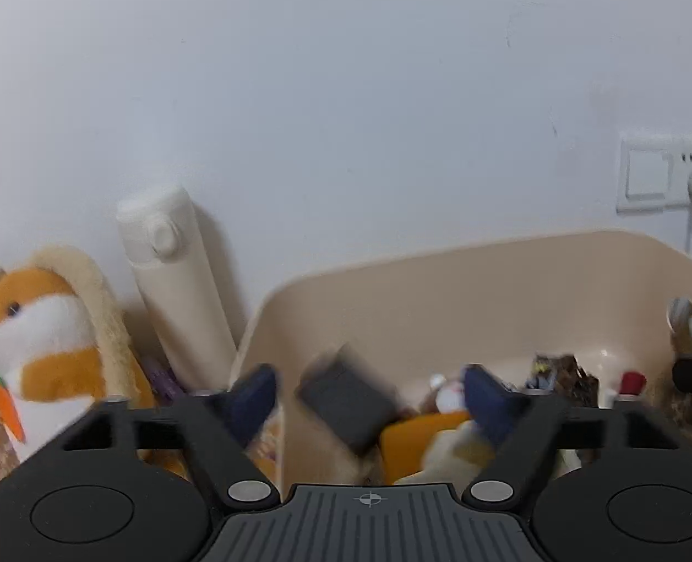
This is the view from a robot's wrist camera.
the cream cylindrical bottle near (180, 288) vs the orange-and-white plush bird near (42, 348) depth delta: 8.8 centimeters
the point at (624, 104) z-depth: 32.3 centimeters
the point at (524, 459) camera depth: 6.8 centimeters
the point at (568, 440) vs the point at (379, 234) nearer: The point at (568, 440)
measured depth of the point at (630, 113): 32.7 centimeters
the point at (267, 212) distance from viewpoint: 34.9 centimeters
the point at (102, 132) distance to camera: 29.6 centimeters
